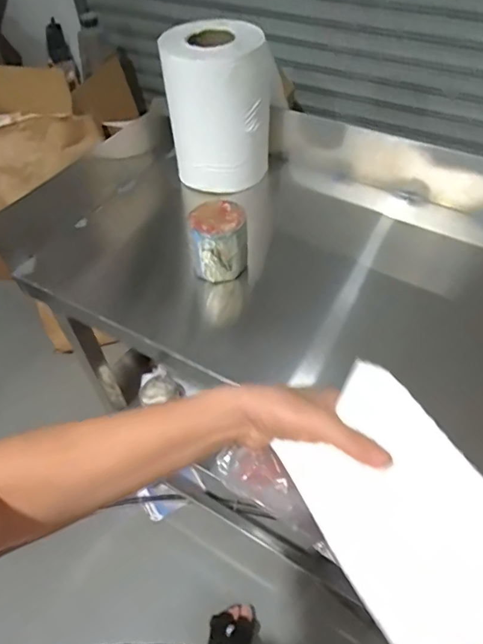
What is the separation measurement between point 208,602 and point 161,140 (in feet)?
3.960

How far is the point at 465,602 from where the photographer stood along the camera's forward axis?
276 mm

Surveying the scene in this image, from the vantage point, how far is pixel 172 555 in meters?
1.364

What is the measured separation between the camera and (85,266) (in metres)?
1.026

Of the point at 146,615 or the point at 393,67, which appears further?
the point at 393,67

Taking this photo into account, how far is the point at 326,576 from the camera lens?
1256 mm

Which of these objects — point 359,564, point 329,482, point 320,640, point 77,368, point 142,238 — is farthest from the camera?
point 77,368

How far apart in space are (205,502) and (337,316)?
30.66 inches

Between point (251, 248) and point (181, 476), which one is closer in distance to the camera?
point (251, 248)

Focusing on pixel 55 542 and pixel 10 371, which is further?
pixel 10 371

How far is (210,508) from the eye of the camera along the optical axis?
4.583 ft

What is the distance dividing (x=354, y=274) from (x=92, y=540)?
107.7 cm

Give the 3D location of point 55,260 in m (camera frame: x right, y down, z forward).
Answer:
(-0.378, -0.125, 0.963)

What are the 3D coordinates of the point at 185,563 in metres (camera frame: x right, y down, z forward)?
(-0.165, 0.711, 1.356)

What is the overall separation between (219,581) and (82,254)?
38.69 inches

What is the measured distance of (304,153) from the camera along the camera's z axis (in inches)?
37.80

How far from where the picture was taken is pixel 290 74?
194.6 cm

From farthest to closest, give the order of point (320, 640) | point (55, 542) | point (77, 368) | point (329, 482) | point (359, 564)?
point (77, 368), point (55, 542), point (320, 640), point (329, 482), point (359, 564)

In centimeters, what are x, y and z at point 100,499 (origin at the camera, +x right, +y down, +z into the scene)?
(-10.9, 13.7, 35.9)

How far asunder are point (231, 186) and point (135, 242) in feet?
0.896

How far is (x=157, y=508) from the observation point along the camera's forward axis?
4.582 ft

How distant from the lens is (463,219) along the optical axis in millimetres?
860

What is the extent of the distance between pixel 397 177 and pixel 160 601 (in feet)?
4.146
